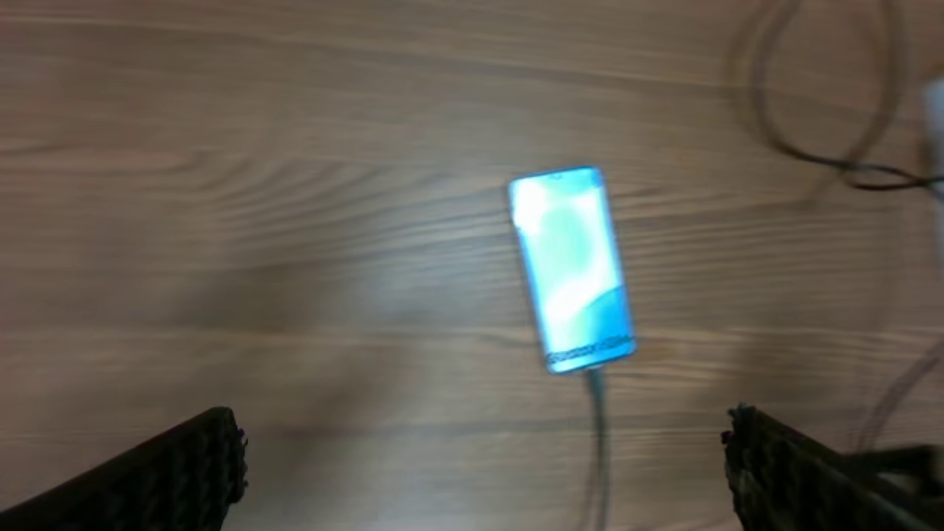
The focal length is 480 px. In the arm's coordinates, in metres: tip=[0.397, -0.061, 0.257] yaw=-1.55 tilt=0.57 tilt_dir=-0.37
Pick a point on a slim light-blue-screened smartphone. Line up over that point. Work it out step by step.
Slim light-blue-screened smartphone: at (562, 220)
Where the gripper would land: (384, 333)
Gap right in the image ≈ 0.136 m
Gap up in the image ≈ 0.088 m
Image right, in the arm's axes = (cos(yaw), sin(yaw)) = (cos(-1.55), sin(-1.55)) = (0.021, -1.000)
Image up, in the arm's axes = (-sin(yaw), cos(yaw)) = (1.000, 0.021)
Move = gap right · image right + gap up · image up = 0.136 · (0.021, -1.000) + 0.088 · (1.000, 0.021) = (0.091, -0.134) m
Goal = tip + move = (0.397, -0.061) + (0.091, -0.134) = (0.488, -0.195) m
Length of the move = √(0.091² + (-0.134)²) = 0.162 m
Already lined up (within 0.02 m)? 0.162 ≥ 0.02, so no
